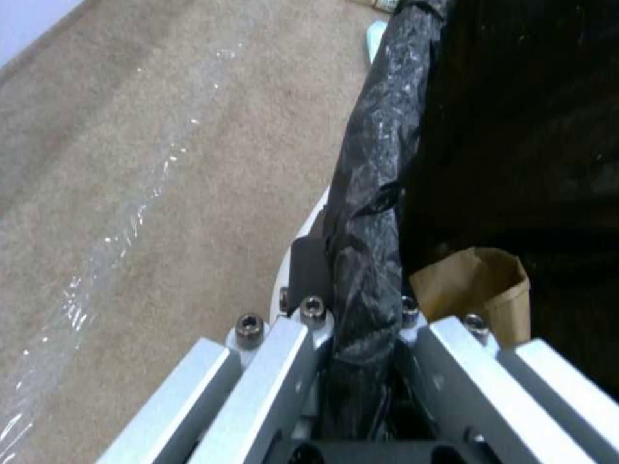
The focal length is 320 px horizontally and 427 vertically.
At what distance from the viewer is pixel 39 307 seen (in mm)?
377

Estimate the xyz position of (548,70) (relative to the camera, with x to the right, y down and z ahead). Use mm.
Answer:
(134, -68, 176)

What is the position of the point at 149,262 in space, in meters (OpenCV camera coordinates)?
(-0.216, 0.031, 0.426)

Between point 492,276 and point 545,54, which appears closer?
point 545,54

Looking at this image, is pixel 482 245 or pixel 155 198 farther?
pixel 155 198

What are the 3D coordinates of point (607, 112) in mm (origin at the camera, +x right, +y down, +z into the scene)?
(168, -50, 177)

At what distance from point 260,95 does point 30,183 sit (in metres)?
0.358

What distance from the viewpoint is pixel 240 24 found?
647 millimetres

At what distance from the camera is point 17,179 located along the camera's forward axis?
429 millimetres

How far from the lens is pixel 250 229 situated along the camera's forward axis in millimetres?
477

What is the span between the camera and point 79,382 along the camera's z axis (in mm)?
358

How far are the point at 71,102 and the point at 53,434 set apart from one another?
366 millimetres

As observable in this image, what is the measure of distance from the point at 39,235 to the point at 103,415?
201mm

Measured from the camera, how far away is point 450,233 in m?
0.256

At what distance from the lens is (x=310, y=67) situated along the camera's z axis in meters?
0.642

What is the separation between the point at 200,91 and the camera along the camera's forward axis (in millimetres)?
556

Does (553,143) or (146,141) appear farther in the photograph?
(146,141)

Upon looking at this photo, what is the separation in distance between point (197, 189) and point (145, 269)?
11.6 cm

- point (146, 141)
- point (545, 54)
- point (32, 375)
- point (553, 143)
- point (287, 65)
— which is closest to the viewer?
point (545, 54)

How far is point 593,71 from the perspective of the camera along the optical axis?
170 mm

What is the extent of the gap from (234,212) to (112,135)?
21.1 cm

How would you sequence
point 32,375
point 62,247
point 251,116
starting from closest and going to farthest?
point 32,375 < point 62,247 < point 251,116

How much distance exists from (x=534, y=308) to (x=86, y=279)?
18.93 inches
